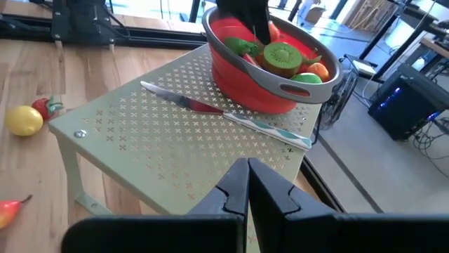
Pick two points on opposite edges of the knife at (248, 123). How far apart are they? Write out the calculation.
True span ≈ 21.9 cm
Endpoints: (146, 88), (310, 145)
Apparent span = √((310 − 146)² + (145 − 88)²) = 174 px
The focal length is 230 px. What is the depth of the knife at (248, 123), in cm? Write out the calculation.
Distance = focal length × true span ÷ apparent span = 230 × 21.9 ÷ 174 = 28.9 cm
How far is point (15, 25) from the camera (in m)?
0.471
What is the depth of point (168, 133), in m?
0.244
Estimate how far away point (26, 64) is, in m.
0.443
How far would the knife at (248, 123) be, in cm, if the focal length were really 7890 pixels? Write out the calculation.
Distance = focal length × true span ÷ apparent span = 7890 × 21.9 ÷ 174 = 993.1 cm
